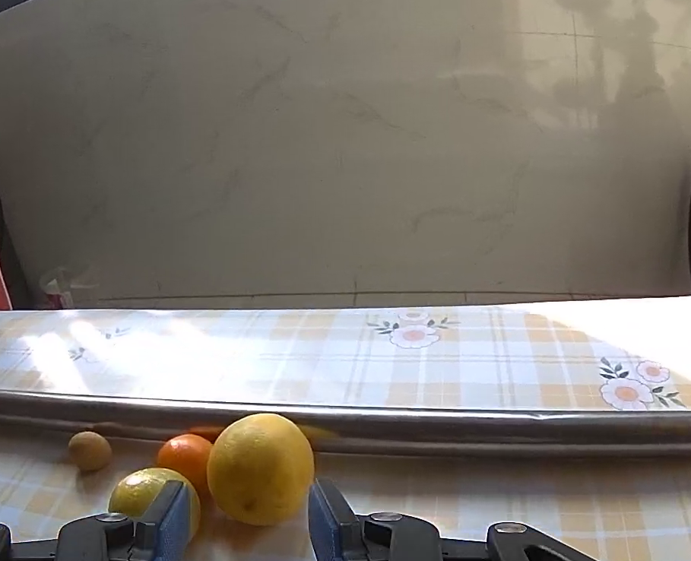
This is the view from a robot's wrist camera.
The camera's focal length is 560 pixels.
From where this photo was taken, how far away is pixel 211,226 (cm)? 153.7
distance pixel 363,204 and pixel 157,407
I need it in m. 1.157
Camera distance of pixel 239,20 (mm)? 1290
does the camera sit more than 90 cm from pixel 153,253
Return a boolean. True
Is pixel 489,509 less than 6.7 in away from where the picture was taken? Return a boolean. False
